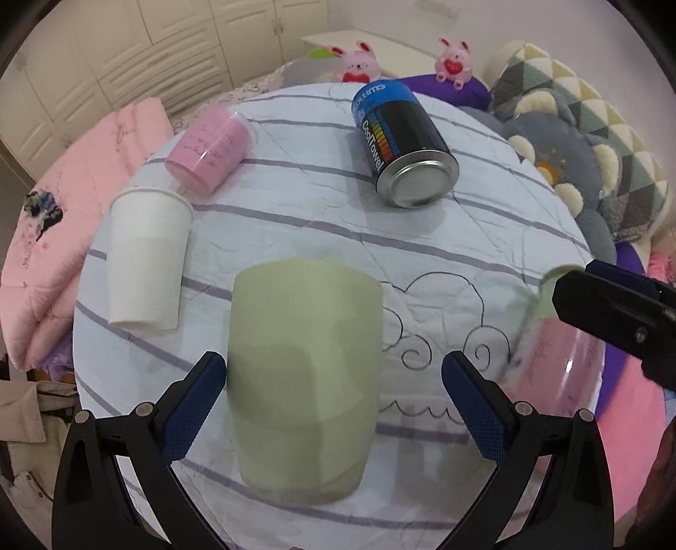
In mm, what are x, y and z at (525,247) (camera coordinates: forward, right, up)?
(179, 166, 27)

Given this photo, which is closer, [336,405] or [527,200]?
[336,405]

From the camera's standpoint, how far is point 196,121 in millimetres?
175

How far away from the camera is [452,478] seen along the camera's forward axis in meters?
0.117

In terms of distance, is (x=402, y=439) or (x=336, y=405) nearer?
(x=336, y=405)

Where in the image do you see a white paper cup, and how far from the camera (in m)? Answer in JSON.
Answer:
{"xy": [146, 258], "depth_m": 0.132}

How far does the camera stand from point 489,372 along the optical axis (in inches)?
5.67

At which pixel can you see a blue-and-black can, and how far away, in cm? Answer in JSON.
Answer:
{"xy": [402, 144], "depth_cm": 15.3}

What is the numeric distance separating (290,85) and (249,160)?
96.6cm

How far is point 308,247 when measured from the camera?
0.184 m

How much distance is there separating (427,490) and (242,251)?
21.1 cm

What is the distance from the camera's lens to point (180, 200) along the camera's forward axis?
15.6cm

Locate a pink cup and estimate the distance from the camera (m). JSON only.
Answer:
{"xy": [211, 148], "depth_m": 0.177}

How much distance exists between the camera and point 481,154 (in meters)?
0.222

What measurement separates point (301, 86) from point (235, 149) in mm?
175

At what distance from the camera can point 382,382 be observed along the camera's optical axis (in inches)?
5.78

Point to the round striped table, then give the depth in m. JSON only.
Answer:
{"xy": [486, 220], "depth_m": 0.190}

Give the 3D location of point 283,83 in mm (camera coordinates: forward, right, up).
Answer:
(900, -219, 861)

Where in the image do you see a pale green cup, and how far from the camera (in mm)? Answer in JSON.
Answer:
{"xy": [304, 377], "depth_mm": 95}

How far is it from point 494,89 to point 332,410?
95.4 cm

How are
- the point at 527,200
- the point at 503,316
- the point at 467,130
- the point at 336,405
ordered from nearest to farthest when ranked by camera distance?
the point at 336,405 < the point at 503,316 < the point at 527,200 < the point at 467,130

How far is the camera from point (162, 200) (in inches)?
5.65
